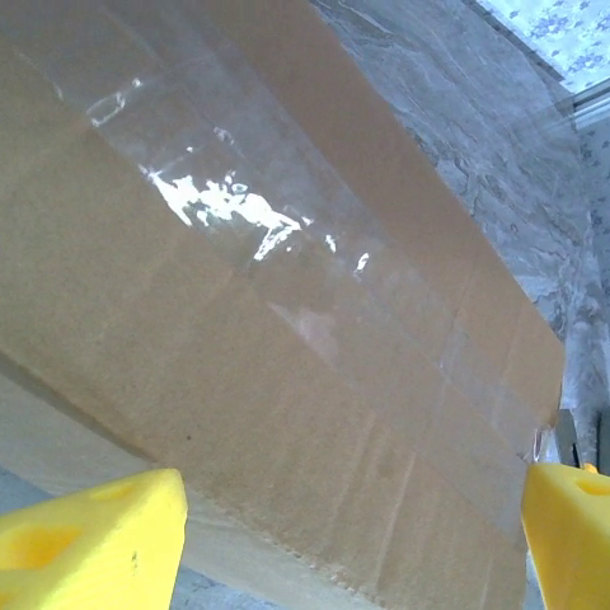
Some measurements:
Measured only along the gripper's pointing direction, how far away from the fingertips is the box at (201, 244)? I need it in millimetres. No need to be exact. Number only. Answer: 30
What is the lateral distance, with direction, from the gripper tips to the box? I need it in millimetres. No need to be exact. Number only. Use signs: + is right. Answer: -32
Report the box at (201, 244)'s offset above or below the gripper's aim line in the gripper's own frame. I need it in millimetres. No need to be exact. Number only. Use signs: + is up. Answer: 38
